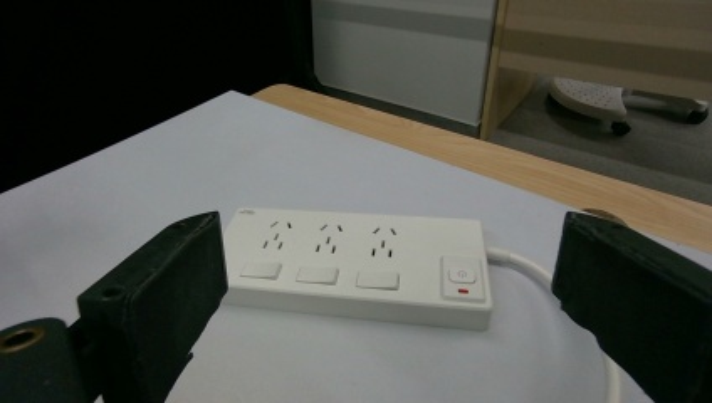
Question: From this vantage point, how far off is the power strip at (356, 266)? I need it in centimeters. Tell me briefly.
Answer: Roughly 26.9 centimetres.

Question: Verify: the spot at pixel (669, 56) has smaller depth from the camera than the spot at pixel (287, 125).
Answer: no

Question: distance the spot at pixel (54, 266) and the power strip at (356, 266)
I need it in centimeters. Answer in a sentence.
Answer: It comes to 28.0 centimetres.

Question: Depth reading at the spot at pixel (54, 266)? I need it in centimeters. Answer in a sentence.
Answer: That's 32.8 centimetres.

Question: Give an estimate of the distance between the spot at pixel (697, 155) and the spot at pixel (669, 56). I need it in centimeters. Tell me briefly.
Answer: 53.6 centimetres

